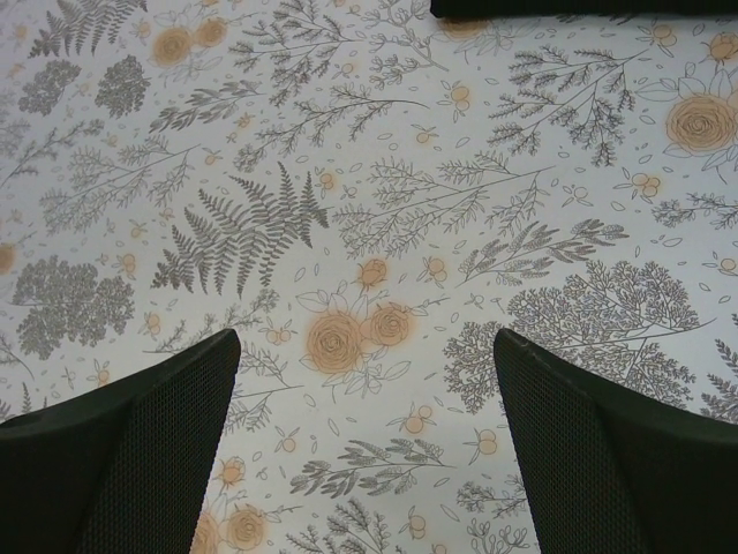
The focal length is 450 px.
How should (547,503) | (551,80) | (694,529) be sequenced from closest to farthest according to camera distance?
(694,529) < (547,503) < (551,80)

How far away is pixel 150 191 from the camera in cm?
38.4

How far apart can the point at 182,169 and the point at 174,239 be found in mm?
61

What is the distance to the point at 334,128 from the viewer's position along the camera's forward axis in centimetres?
35.1

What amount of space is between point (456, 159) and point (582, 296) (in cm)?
12.6

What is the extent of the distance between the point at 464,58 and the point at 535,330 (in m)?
0.206

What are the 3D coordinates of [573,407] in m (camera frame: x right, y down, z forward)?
(0.041, 0.025, 0.091)

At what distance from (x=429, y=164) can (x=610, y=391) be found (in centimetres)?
25.7

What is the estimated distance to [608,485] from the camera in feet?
0.256

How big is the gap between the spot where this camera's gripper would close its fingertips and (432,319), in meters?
0.162

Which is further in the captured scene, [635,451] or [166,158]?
[166,158]

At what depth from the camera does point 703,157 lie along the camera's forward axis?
28.2 cm

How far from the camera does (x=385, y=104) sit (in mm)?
344

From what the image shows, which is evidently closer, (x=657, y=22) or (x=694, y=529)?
(x=694, y=529)

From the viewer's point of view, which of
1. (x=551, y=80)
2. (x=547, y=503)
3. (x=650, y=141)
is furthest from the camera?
(x=551, y=80)

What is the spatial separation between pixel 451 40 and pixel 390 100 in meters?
0.064

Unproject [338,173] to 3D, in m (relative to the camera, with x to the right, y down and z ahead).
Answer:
(-0.023, -0.082, 0.343)

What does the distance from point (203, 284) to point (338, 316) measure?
115mm

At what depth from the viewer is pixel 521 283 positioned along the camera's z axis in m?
0.296

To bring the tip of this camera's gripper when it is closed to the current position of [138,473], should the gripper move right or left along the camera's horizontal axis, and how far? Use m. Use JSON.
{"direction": "left", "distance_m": 0.043}

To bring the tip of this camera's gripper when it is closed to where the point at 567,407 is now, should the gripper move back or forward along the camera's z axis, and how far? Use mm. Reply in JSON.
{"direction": "back", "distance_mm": 55}

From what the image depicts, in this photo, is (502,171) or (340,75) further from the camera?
(340,75)

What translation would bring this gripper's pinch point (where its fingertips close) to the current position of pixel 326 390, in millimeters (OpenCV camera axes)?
(-28, 56, 165)

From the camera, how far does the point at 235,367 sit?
14.7cm

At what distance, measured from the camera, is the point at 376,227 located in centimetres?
32.7

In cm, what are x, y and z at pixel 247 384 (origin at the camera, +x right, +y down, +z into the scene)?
(-8.9, 7.5, 32.9)

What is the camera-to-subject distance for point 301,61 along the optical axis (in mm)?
371
